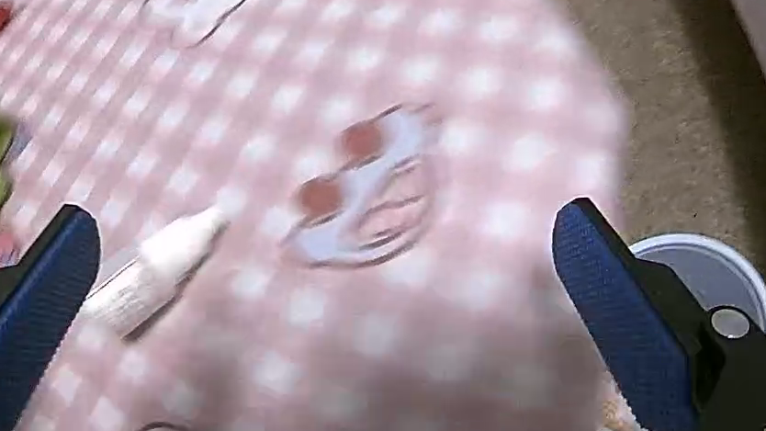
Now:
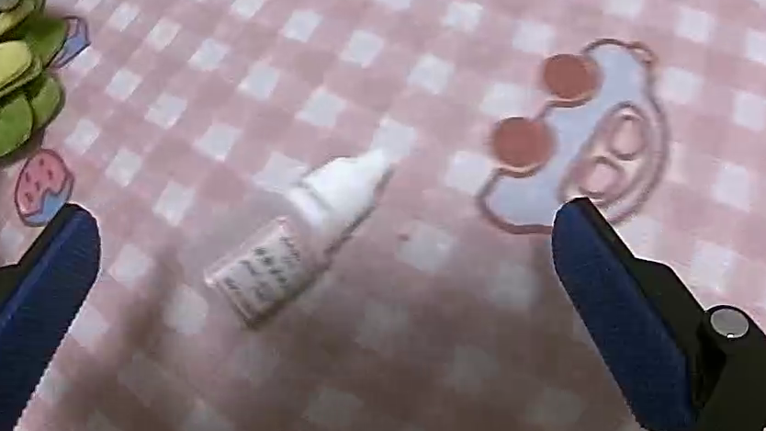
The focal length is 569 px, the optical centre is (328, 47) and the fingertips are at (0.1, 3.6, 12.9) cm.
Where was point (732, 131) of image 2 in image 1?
[505, 173]
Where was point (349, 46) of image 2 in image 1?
[203, 131]
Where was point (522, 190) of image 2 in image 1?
[317, 234]
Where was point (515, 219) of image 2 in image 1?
[311, 257]
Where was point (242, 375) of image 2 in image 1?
[126, 377]
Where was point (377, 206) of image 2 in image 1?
[214, 251]
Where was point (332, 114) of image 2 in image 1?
[189, 184]
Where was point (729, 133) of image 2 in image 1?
[503, 174]
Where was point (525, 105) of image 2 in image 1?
[326, 167]
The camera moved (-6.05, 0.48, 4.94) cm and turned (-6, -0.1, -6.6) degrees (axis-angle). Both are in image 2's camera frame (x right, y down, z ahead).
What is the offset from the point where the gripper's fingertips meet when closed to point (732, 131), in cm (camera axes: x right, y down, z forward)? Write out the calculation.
Match in image 1: (505, 173)
Lens distortion: too large to triangulate
Depth ≈ 13.1 cm
Right of the camera ≈ 11.6 cm
Down from the camera ≈ 2.4 cm
From the fingertips = (right, down, depth) - fingertips = (11.6, 2.4, 13.1) - (0.1, 3.6, 12.9) = (11.5, -1.2, 0.2) cm
Between the fingers? no
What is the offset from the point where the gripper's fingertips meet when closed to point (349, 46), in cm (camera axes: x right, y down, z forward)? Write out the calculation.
Match in image 1: (203, 131)
Lens distortion: small
Corrected for the turn = (203, 131) rotated by (6, 0.1, 6.6) degrees = (200, 56)
Shift in x = 200 - 349 = -149 px
Pixels from centre = 200 - 328 = -128 px
Depth = (focal length × move right - pixels from centre × move ahead) / shift = (569 × (-6.05) - (-128) × 4.94) / (-149) = (-3442.45 - (-632.32)) / (-149) = -2810.13 / (-149) = 18.9 cm
Right of the camera = (x - centre x) × depth / focal length = (349 - 328) × 18.9 / 569 = 0.7 cm
Down from the camera = (y - centre y) × depth / focal length = (46 - 47) × 18.9 / 569 = 0.0 cm
From the fingertips = (right, down, depth) - fingertips = (0.7, 0.0, 18.9) - (0.1, 3.6, 12.9) = (0.6, -3.6, 6.0) cm
Between the fingers? no
